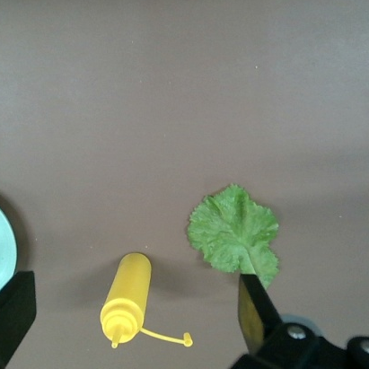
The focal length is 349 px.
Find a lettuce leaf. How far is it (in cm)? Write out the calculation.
Position in the image: (232, 232)
Edge pixels: (198, 205), (278, 266)
Size in pixels = sqrt((278 - 198)**2 + (266 - 205)**2) = 101 px
Real size ~ 14.6 cm
Distance = focal length * real size / size in pixels = 349 * 14.6 / 101 = 50.4 cm
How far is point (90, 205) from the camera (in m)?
0.503
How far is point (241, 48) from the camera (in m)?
0.471
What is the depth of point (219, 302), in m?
0.515
